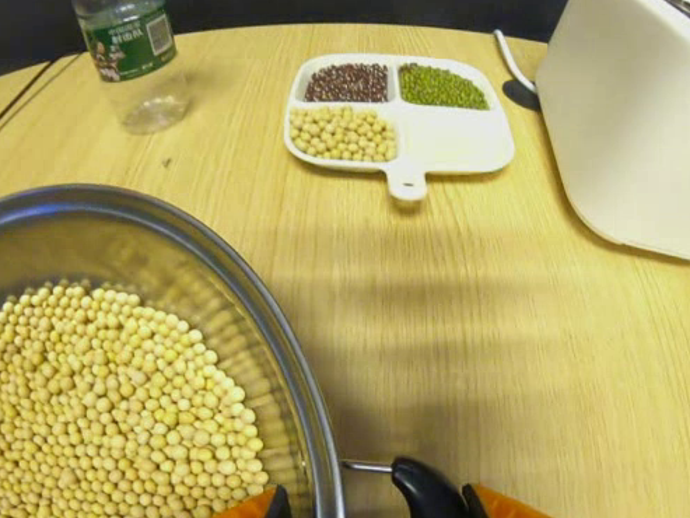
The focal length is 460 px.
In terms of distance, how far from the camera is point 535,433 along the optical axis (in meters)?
0.206

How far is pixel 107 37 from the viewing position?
0.937ft

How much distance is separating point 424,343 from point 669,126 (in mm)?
202

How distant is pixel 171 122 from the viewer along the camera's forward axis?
371 millimetres

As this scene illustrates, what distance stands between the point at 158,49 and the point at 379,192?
0.751 ft

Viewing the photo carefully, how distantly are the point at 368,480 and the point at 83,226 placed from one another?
192 millimetres

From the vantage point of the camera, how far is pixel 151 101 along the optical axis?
0.353 metres

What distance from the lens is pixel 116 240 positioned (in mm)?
195

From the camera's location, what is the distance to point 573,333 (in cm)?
24.2

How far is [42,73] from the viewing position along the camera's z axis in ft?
1.656

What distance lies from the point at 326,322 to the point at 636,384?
0.186 meters

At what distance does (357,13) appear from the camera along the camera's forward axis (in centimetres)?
54.3

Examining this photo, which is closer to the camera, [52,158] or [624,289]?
[624,289]

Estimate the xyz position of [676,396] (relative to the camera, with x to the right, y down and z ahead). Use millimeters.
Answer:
(201, 84, 215)

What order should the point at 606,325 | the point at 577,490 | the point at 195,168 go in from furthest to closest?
the point at 195,168, the point at 606,325, the point at 577,490

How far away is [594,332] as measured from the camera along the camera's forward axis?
243 mm

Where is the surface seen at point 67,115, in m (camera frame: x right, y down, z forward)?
(-0.294, -0.190, 0.412)

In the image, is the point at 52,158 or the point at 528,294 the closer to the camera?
the point at 528,294

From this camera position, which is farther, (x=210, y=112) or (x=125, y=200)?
(x=210, y=112)

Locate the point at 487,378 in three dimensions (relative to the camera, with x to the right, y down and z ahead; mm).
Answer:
(75, 69, 226)

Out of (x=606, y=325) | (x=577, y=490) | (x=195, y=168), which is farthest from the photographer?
(x=195, y=168)

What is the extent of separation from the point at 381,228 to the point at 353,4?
1.444 feet

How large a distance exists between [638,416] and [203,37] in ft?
2.013
